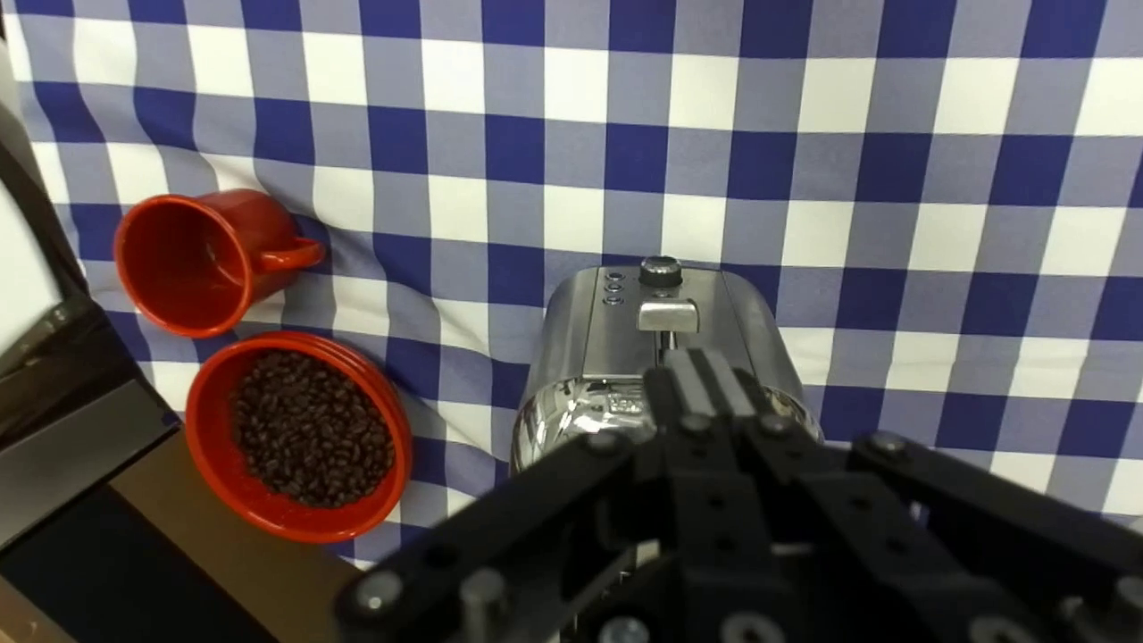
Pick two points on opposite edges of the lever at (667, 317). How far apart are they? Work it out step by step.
True span ≈ 2.7 cm
Endpoints: (638, 317), (697, 317)
Apparent span = 697 − 638 = 59 px
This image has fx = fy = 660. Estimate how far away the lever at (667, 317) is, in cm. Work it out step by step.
Distance = focal length × true span / apparent span = 660 × 2.7 / 59 = 30.2 cm
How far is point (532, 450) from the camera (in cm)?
29.1
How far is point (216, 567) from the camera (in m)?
0.812
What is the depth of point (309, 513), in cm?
49.3
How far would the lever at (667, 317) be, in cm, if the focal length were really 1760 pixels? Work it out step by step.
Distance = focal length × true span / apparent span = 1760 × 2.7 / 59 = 80.5 cm
